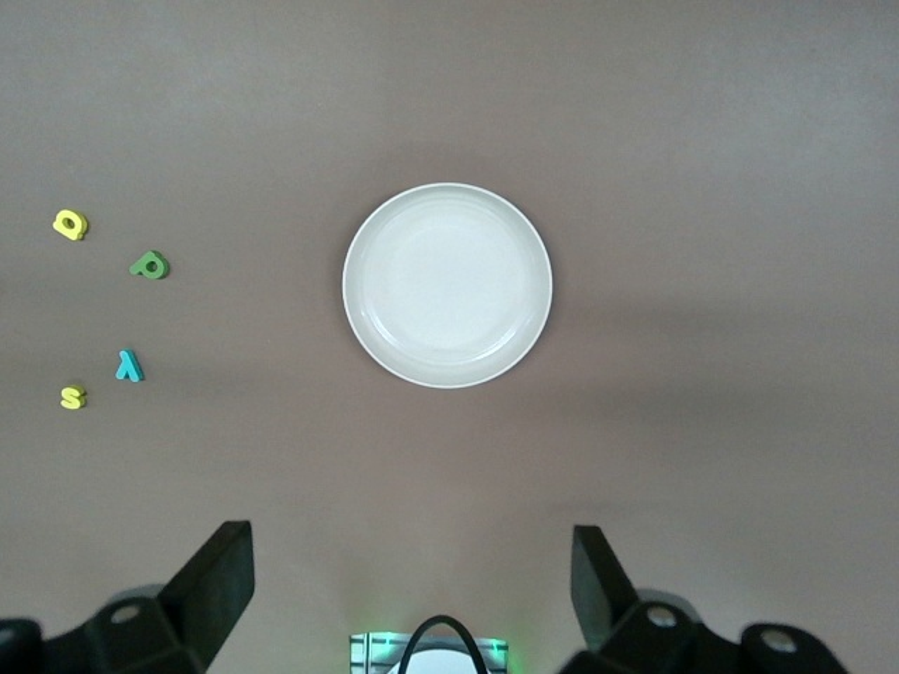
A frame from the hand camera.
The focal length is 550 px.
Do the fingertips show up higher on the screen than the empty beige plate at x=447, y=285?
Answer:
No.
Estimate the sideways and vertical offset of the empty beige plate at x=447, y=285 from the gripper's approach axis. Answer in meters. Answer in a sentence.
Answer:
In gripper coordinates, pointing the fingers straight at the empty beige plate at x=447, y=285 calls for a shift of 0.009 m to the right and 0.069 m up.
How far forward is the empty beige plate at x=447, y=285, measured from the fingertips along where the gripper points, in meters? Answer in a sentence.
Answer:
Moving straight along its axis, the tool tip reaches the level of the empty beige plate at x=447, y=285 after 0.382 m.
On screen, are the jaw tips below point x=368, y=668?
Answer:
No.
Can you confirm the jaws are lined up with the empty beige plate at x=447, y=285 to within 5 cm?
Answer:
No.
